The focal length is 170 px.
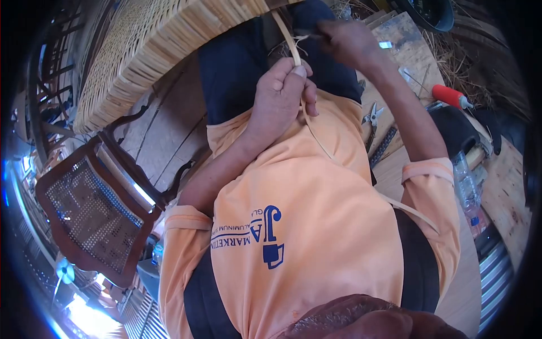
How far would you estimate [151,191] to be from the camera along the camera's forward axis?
2.224 feet

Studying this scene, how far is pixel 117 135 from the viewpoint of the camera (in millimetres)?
1052

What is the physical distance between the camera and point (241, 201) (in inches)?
7.93

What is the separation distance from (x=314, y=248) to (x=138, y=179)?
2.690ft

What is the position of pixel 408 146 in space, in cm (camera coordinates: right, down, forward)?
(24.2, -3.6, 23.5)

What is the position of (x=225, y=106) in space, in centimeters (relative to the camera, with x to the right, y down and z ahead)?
(-9.3, -12.2, 32.8)

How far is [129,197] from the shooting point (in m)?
0.67

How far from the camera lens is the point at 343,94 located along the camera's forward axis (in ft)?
1.06

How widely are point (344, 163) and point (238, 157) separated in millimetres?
152

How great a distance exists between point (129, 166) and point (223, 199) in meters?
0.72

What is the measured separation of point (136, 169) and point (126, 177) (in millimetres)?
66

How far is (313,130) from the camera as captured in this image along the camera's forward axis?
9.39 inches

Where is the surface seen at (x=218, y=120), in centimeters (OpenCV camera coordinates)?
(-10.9, -9.6, 33.6)

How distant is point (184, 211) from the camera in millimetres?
223

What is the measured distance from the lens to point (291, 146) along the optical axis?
0.22m

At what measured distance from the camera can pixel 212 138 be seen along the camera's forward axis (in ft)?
1.25

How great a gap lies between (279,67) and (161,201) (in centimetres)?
79.9

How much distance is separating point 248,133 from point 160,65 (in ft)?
0.64
